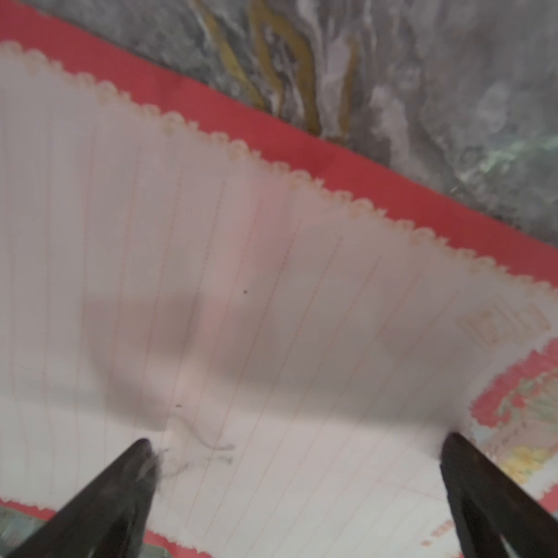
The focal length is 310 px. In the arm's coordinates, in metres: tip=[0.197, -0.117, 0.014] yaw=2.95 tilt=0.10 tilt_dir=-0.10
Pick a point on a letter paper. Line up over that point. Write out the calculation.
Letter paper: at (196, 216)
Spot straight below the gripper: (301, 436)
Offset right in the image ≈ -0.023 m
Offset up in the image ≈ 0.068 m
Image right, in the arm's axes = (cos(yaw), sin(yaw)) = (cos(2.95), sin(2.95)) = (-0.982, 0.190)
Image up, in the arm's axes = (-sin(yaw), cos(yaw)) = (-0.190, -0.982)
Move = offset right × image right + offset up × image up = -0.023 × (-0.982, 0.190) + 0.068 × (-0.190, -0.982) = (0.010, -0.071) m
Target = tip + move = (0.197, -0.117) + (0.010, -0.071) = (0.207, -0.188) m
Distance to move = √(0.010² + (-0.071)²) = 0.072 m
Lined up to begin with (within 0.02 m)? 0.072 ≥ 0.02, so no
